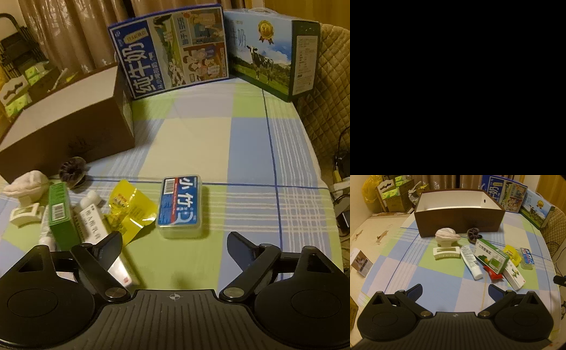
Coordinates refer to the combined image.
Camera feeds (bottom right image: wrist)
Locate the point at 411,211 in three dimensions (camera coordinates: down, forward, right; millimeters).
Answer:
(-649, 1123, -574)

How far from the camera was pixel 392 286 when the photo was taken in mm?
263

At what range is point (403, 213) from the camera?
3.254 feet

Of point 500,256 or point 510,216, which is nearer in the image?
point 500,256

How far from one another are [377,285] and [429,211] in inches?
12.01

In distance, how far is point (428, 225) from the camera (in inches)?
13.46

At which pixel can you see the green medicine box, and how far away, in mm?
(491, 257), 276 mm

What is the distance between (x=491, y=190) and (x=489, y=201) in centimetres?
8.1

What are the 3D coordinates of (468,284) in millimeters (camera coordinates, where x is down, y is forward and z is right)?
(71, 283, 36)

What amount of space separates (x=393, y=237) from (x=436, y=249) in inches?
9.55

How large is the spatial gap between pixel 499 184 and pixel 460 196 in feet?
0.777

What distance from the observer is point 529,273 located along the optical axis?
0.307 metres

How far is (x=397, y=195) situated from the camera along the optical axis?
0.809 metres

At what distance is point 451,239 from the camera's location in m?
0.305

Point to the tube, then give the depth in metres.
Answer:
[471, 262], 0.304 metres

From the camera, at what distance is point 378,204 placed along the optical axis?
3.268 feet

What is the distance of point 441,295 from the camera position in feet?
0.859

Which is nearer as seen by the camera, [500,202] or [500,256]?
[500,256]

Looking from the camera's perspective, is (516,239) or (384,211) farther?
(384,211)
